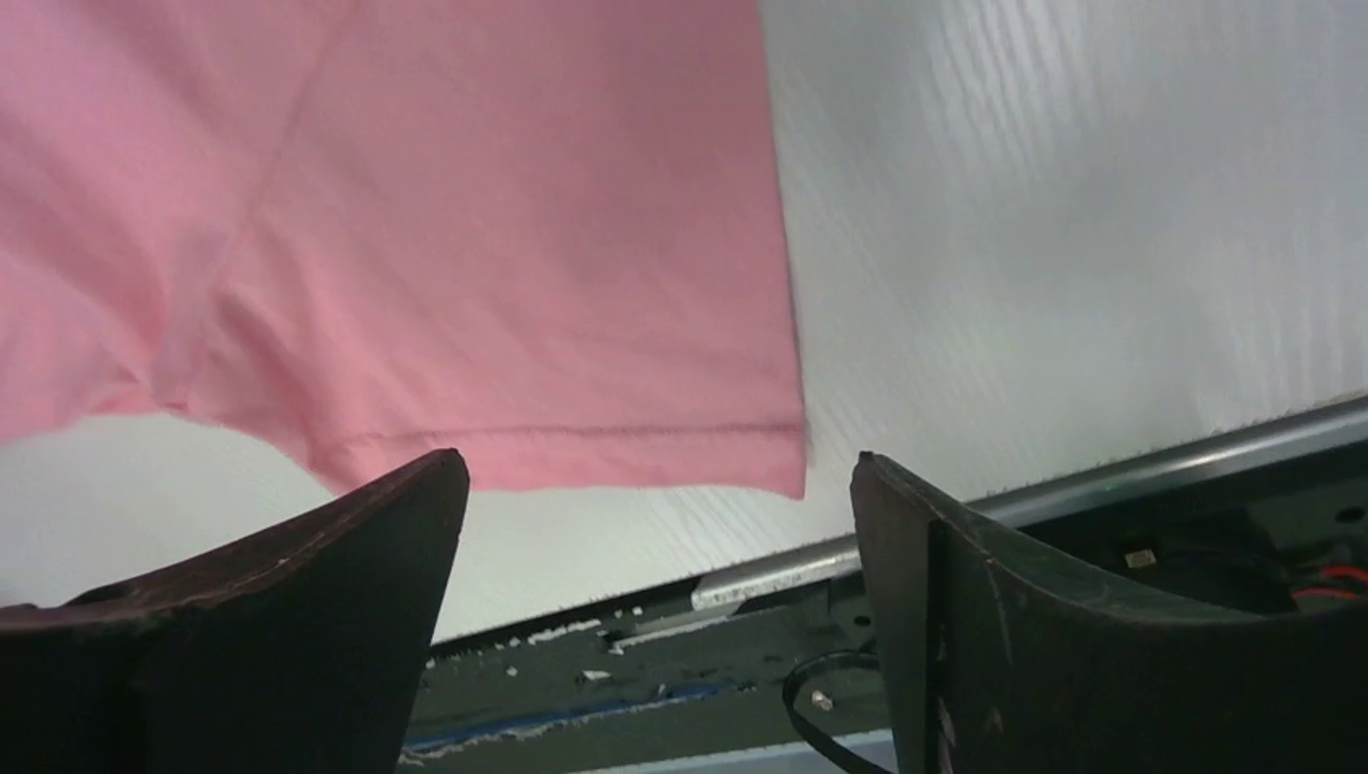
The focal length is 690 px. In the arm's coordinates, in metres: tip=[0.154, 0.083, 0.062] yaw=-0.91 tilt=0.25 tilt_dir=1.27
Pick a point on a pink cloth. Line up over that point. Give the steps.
Pink cloth: at (391, 229)
Where the gripper would land: (683, 331)
Offset right in the picture ≈ -0.077 m
Offset up in the picture ≈ 0.027 m
Picture right, in the arm's axes = (cos(yaw), sin(yaw)) = (cos(-0.91), sin(-0.91)) = (0.614, -0.790)
Picture up, in the arm's axes = (-sin(yaw), cos(yaw)) = (0.790, 0.614)
Move = offset right × picture right + offset up × picture up = -0.077 × (0.614, -0.790) + 0.027 × (0.790, 0.614) = (-0.026, 0.077) m
New position = tip + move = (0.154, 0.083) + (-0.026, 0.077) = (0.128, 0.160) m
Length of the move = √((-0.026)² + 0.077²) = 0.081 m
Lined up before moving (within 0.02 m)? 0.081 ≥ 0.02, so no
